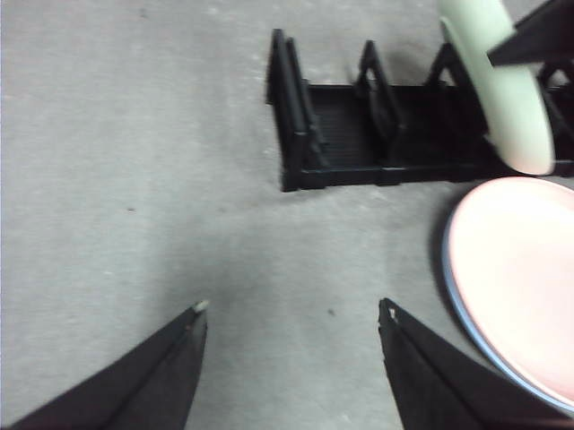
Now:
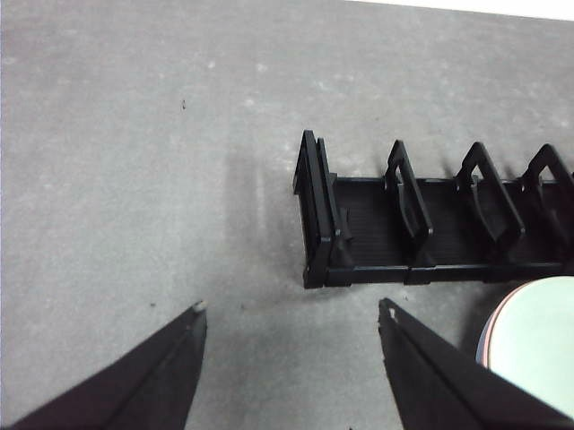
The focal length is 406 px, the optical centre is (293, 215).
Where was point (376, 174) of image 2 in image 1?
[347, 82]
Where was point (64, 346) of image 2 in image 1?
[44, 249]
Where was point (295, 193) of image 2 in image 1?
[267, 102]
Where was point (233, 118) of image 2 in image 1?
[198, 27]
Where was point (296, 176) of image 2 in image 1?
[267, 84]
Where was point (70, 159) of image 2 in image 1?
[26, 70]
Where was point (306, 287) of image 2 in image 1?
[283, 190]
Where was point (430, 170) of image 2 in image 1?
[400, 78]
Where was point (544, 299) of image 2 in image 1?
[505, 192]
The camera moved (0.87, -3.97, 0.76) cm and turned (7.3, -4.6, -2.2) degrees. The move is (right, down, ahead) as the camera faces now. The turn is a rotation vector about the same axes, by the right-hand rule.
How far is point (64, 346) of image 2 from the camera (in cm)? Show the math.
In image 1: (44, 249)
Lens distortion: small
Corrected for the turn = (44, 249) rotated by (-7.3, 4.6, 2.2) degrees = (81, 290)
Shift in y = 290 - 346 = -56 px
Pixels from centre = 290 - 215 = 75 px
Depth = (focal length · move down - pixels from centre · move ahead) / shift = (406 · (-3.97) - 75 · 0.76) / (-56) = (-1611.82 - 57) / (-56) = -1668.82 / (-56) = 29.8 cm
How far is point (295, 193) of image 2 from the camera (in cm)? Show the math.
In image 1: (267, 102)
Lens distortion: small
Corrected for the turn = (267, 102) rotated by (-7.3, 4.6, 2.2) degrees = (303, 156)
Shift in y = 156 - 193 = -37 px
Pixels from centre = 156 - 215 = -59 px
Depth = (focal length · move down - pixels from centre · move ahead) / shift = (406 · (-3.97) - (-59) · 0.76) / (-37) = (-1611.82 - (-44.84)) / (-37) = -1566.98 / (-37) = 42.4 cm
